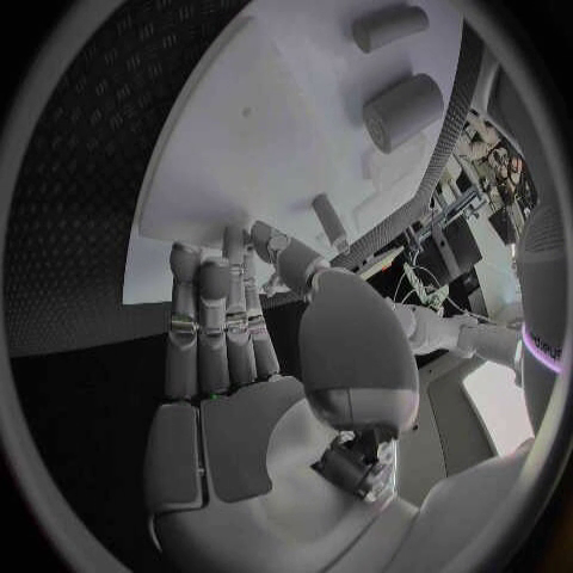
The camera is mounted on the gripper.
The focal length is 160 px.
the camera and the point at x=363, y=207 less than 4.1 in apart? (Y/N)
N

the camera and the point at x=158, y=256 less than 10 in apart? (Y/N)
Y

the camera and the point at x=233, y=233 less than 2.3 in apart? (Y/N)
N

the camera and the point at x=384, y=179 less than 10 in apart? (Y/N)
Y

